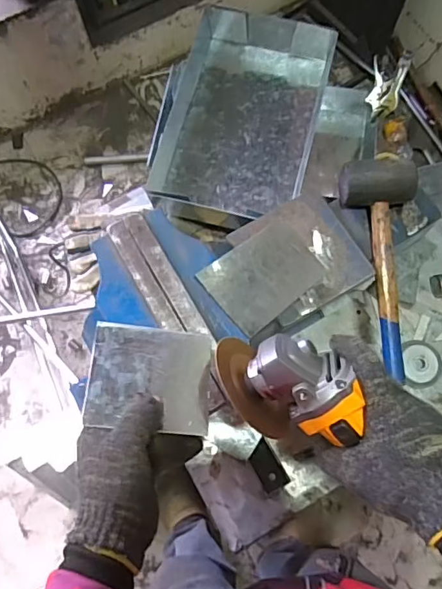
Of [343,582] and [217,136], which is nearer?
[343,582]

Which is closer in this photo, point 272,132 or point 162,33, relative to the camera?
point 272,132

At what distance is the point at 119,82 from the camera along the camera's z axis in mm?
1544

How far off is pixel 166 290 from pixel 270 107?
0.456 meters

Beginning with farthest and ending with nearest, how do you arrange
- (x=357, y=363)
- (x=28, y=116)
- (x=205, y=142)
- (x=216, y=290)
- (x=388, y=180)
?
(x=28, y=116) > (x=205, y=142) > (x=388, y=180) > (x=216, y=290) > (x=357, y=363)

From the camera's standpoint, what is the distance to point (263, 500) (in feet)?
2.486

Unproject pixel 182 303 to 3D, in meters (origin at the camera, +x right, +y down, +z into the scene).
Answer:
(-0.044, 0.011, 0.575)

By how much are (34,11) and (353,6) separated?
91.4 centimetres

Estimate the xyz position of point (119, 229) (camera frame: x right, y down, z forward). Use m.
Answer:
(-0.122, -0.078, 0.597)

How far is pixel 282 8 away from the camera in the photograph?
1604 millimetres

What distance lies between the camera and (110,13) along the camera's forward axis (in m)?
1.419

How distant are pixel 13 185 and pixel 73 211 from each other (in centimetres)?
20.2

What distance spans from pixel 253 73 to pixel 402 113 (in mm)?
838

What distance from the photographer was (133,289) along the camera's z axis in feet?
1.927

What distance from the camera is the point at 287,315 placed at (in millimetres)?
651

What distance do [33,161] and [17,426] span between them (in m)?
0.773

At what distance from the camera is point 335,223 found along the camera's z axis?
2.251 ft

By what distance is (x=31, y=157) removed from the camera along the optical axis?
1.506 m

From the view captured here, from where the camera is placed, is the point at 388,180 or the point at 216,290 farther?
the point at 388,180

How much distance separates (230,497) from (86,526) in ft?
1.406

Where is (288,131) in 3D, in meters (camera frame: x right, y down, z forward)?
(0.116, -0.282, 0.851)

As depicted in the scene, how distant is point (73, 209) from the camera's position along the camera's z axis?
1.463 m

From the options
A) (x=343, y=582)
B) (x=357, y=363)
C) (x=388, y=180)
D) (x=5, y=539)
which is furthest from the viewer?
(x=5, y=539)
